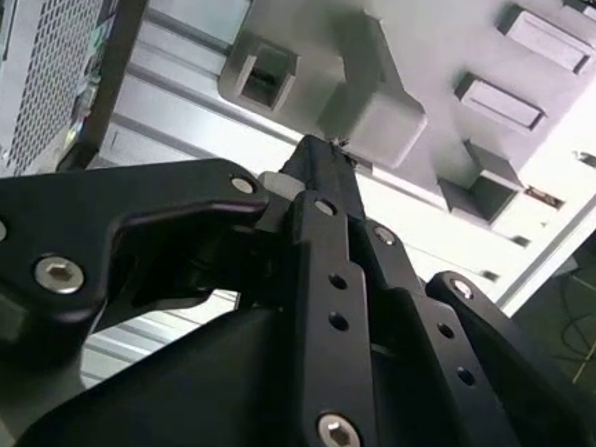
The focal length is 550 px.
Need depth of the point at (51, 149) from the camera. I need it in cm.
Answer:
30.7 centimeters.
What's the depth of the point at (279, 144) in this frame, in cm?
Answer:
38.8 centimeters.
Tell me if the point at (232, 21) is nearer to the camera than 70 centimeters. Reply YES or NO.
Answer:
YES.
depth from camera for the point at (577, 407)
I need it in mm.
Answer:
96 millimeters.
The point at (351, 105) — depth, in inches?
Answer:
9.4 inches.
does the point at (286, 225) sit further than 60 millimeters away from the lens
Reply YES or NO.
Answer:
YES.
